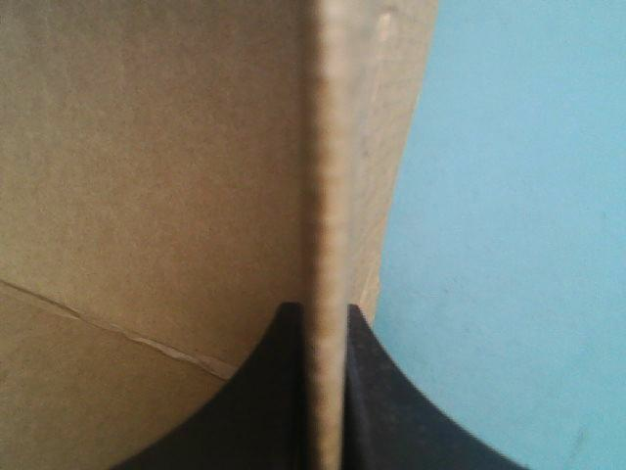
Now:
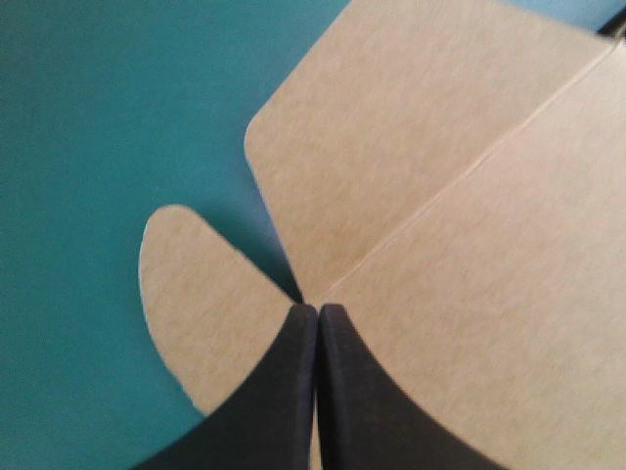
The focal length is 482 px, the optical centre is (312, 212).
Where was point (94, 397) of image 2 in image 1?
out of view
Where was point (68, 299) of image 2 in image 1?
out of view
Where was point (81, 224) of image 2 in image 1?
out of view
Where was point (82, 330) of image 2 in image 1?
out of view
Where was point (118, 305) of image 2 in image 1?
out of view
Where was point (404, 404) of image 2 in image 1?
on the gripper
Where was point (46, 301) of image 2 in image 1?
out of view
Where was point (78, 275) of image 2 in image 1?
out of view
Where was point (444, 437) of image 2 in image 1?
on the gripper
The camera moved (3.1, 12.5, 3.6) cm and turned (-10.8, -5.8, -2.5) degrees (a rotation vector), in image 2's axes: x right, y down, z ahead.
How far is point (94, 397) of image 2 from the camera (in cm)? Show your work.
Same point in image 1: out of view, so can't triangulate
Depth ≈ 30.5 cm
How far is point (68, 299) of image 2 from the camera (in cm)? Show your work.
Same point in image 1: out of view, so can't triangulate
Depth ≈ 30.8 cm
